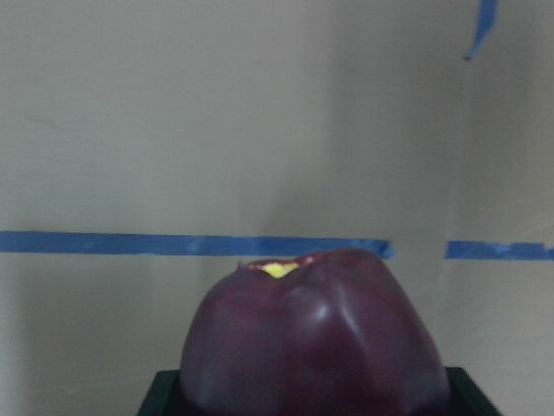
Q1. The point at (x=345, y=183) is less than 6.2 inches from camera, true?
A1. no

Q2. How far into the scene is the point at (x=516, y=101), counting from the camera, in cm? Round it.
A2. 25 centimeters

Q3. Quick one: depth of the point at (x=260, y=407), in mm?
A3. 148 millimeters

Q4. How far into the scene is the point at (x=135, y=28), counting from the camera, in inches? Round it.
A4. 8 inches

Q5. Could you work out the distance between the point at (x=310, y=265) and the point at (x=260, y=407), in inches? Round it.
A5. 2 inches

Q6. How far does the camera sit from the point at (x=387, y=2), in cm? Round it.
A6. 23 centimeters

